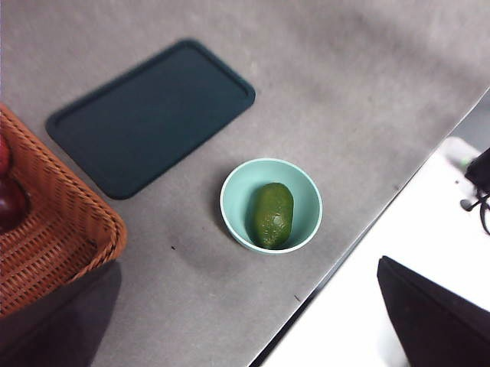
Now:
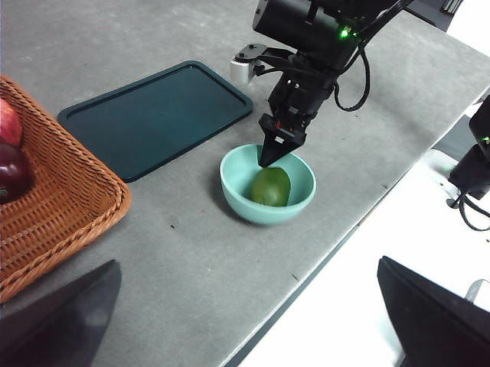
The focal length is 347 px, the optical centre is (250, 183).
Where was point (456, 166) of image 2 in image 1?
[475, 159]
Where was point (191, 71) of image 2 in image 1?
[185, 52]
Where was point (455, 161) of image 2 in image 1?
[475, 152]
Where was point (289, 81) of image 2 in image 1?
moved
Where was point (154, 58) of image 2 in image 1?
[145, 37]
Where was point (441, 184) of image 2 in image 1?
[457, 182]
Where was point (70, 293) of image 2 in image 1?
on the gripper
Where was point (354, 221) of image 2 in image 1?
[360, 230]
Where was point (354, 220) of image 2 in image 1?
[361, 229]
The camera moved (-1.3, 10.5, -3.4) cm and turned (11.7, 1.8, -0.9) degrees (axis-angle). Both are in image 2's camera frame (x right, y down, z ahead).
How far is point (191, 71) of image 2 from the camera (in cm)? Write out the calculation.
In image 1: (185, 52)
Lens distortion: small
Corrected for the turn = (185, 52) rotated by (-11.7, -1.8, 0.9) degrees = (179, 127)
Shift in y = 127 − 71 = 56 px
Pixels from centre = 127 − 183 = -56 px
Depth = (focal length × move down − pixels from centre × move ahead) / shift = (347 × 10.5 − (-56) × (-3.4)) / 56 = (3643.5 − 190.4) / 56 = 3453.1 / 56 = 61.7 cm
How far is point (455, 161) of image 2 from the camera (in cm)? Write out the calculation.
In image 1: (475, 152)
Lens distortion: small
Corrected for the turn = (475, 152) rotated by (-11.7, -1.8, 0.9) degrees = (460, 226)
Shift in y = 226 − 161 = 65 px
Pixels from centre = 226 − 183 = 43 px
Depth = (focal length × move down − pixels from centre × move ahead) / shift = (347 × 10.5 − 43 × (-3.4)) / 65 = (3643.5 − (-146.2)) / 65 = 3789.7 / 65 = 58.3 cm
